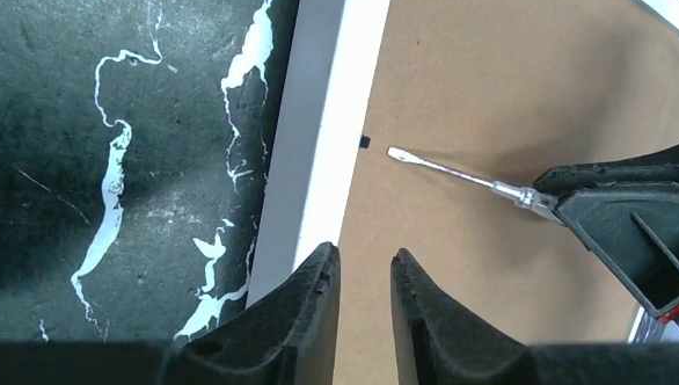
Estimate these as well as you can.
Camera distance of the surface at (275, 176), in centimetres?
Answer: 18.0 centimetres
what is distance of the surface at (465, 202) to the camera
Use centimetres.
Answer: 23.6 centimetres
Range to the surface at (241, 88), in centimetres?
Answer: 16.8 centimetres
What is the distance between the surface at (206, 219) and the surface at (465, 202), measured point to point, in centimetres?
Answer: 12.1 centimetres
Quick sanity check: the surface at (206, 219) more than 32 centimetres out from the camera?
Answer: nope
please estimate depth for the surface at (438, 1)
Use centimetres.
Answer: 18.5 centimetres
